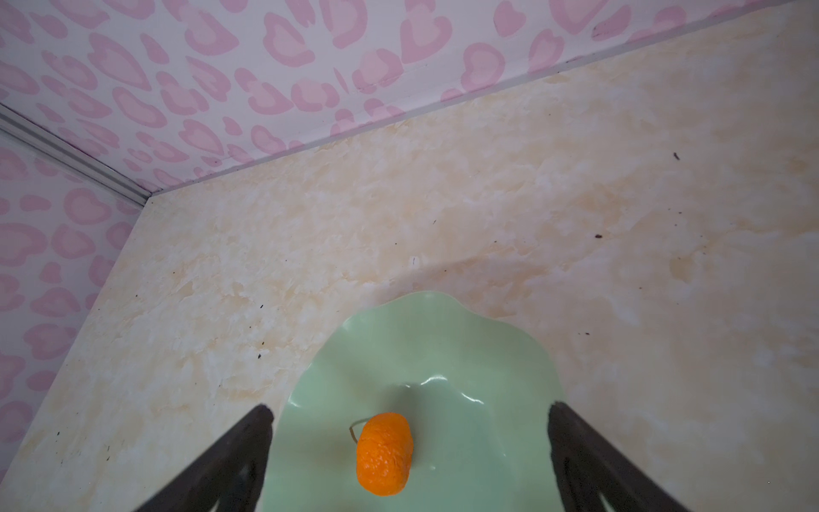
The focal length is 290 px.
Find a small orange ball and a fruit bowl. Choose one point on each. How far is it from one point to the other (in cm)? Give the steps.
Small orange ball: pixel (385, 441), depth ≈ 20.0 cm
Fruit bowl: pixel (416, 358), depth ≈ 24.3 cm
Offset across the image ≈ 4.7 cm
Depth offset = 24.3 - 20.0 = 4.3 cm
Total distance = √(offset across the image² + depth offset²) = √(4.7² + 4.3²) = 6.4 cm
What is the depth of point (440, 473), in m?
0.219
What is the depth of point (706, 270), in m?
0.213
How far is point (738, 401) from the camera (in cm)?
18.0
